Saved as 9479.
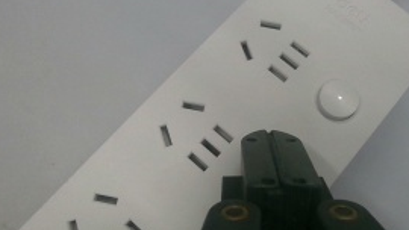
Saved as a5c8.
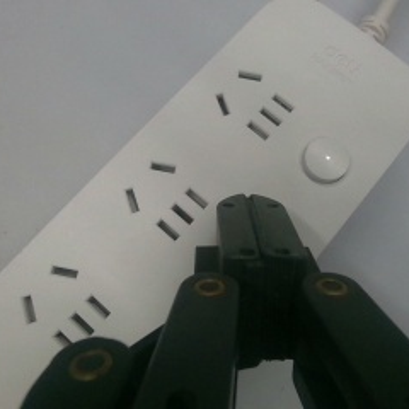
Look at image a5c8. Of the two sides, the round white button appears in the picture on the right.
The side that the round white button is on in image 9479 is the right.
